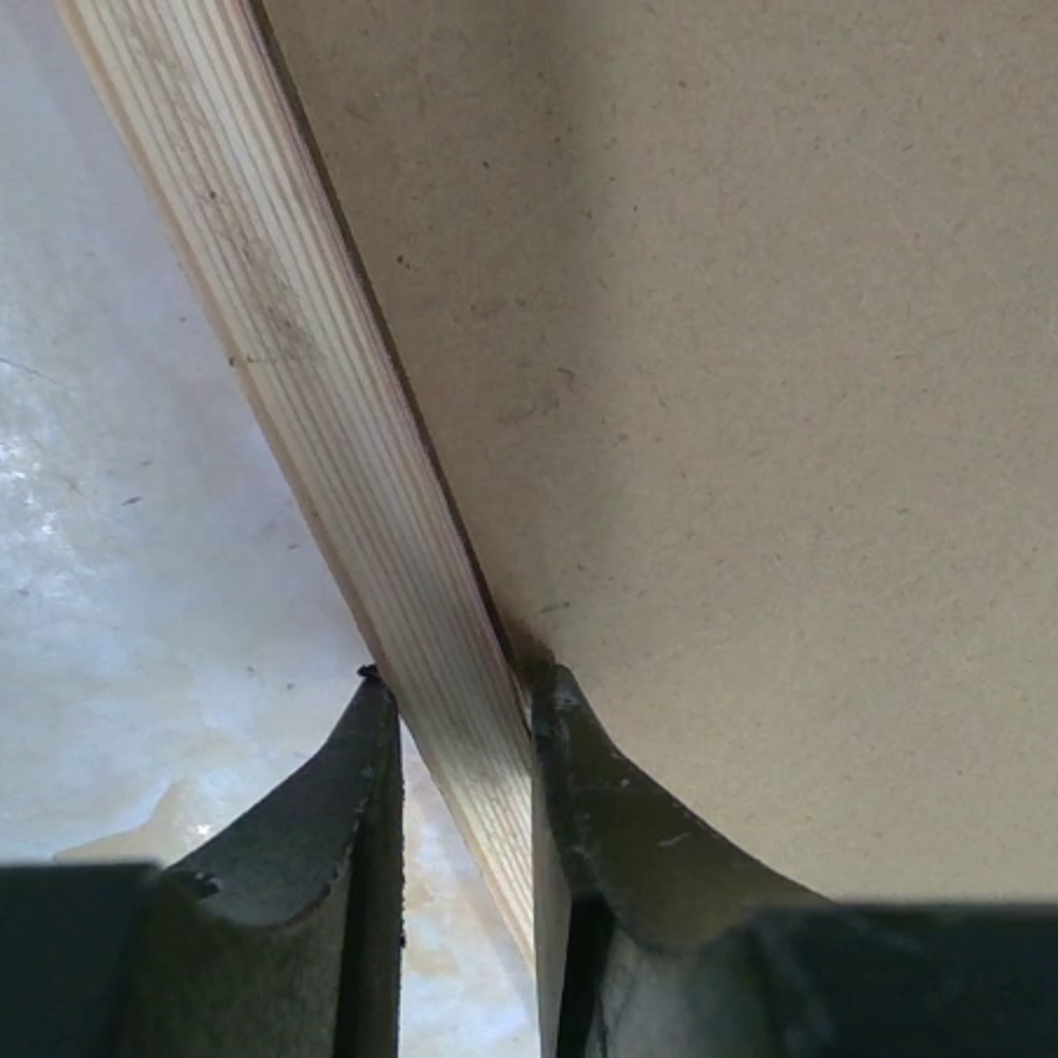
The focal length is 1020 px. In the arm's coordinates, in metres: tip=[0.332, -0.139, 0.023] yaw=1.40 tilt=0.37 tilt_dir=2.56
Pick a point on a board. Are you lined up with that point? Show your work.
Board: pixel (918, 352)
Spot straight below the gripper: (475, 693)
Gap right in the image ≈ 0.063 m
Gap up in the image ≈ 0.047 m
Image right, in the arm's axes = (cos(yaw), sin(yaw)) = (cos(1.40), sin(1.40)) = (0.170, 0.985)
Image up, in the arm's axes = (-sin(yaw), cos(yaw)) = (-0.985, 0.170)
Move = gap right * image right + gap up * image up = 0.063 * (0.170, 0.985) + 0.047 * (-0.985, 0.170) = (-0.036, 0.070) m
New position = tip + move = (0.332, -0.139) + (-0.036, 0.070) = (0.296, -0.069) m
Length of the move = sqrt((-0.036)^2 + 0.070^2) = 0.079 m
Lined up (within 0.02 m)? 0.079 >= 0.02, so no
